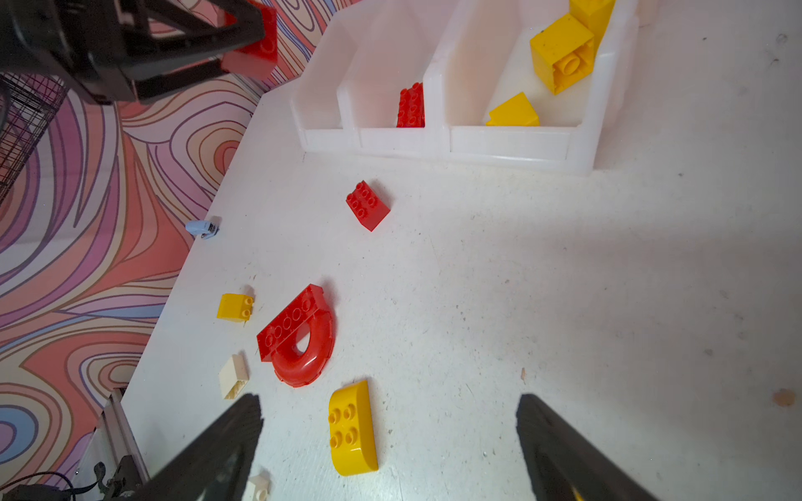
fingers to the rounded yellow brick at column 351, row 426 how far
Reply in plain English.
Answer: About 163 mm from the rounded yellow brick at column 351, row 426.
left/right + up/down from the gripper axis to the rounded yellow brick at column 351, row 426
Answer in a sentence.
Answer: To line the gripper up with the rounded yellow brick at column 351, row 426 in its own frame, it should move 31 mm left and 136 mm down.
